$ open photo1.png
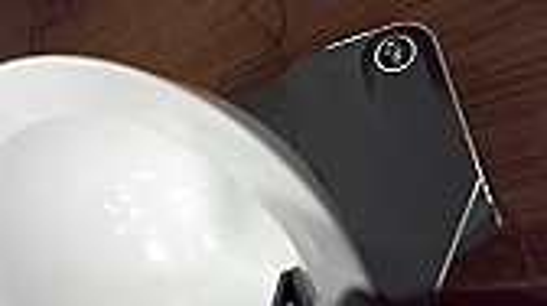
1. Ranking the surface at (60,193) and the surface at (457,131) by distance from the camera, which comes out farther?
The surface at (457,131)
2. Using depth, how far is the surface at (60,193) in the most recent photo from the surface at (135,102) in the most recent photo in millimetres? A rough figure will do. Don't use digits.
Seventy-eight millimetres
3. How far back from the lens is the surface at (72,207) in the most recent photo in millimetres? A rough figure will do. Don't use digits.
One hundred fifty-four millimetres
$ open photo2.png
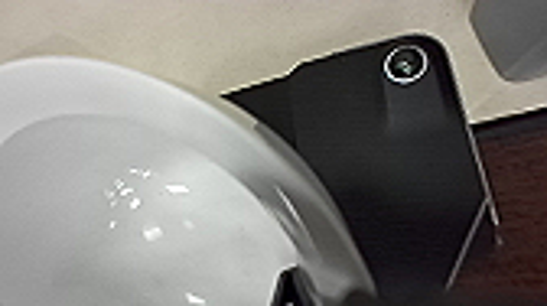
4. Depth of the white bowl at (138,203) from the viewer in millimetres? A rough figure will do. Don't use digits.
One hundred seventy-two millimetres
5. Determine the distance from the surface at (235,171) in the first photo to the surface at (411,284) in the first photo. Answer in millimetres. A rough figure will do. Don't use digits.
Three hundred thirty-seven millimetres
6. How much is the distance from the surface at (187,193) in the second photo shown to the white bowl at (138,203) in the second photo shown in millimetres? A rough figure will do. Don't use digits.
Thirty millimetres
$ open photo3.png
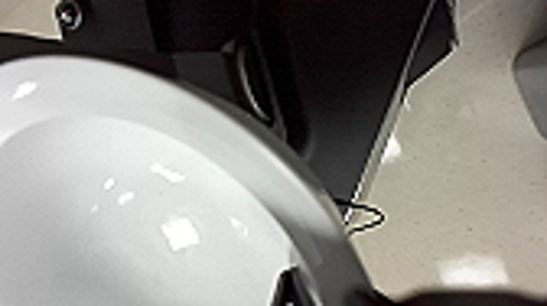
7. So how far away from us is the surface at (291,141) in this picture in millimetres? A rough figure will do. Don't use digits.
Four hundred thirteen millimetres
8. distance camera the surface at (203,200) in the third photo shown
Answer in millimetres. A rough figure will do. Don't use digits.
One hundred forty-three millimetres
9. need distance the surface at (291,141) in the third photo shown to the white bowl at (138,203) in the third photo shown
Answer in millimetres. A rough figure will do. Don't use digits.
Two hundred eighty-four millimetres
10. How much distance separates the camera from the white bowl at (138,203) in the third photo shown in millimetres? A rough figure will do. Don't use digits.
One hundred forty-eight millimetres
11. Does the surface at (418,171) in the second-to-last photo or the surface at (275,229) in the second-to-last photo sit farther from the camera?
The surface at (418,171) in the second-to-last photo
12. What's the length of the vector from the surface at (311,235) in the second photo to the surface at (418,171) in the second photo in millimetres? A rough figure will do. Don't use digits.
Three hundred four millimetres
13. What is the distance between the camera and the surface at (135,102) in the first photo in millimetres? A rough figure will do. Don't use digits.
One hundred fifteen millimetres
